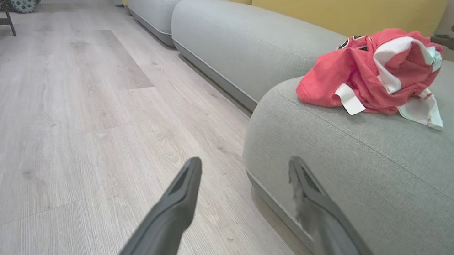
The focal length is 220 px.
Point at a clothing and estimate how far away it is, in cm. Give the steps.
Pixel: (371, 71)
Opposite edges: (368, 112), (382, 30)
Size in the image = √((382 − 368)² + (112 − 30)²) = 83 px
True size ≈ 14.9 cm
Depth = focal length × true size ÷ size in the image = 220 × 14.9 ÷ 83 = 39.5 cm
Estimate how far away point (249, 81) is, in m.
0.920
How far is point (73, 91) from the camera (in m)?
1.002
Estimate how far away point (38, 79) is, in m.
1.052
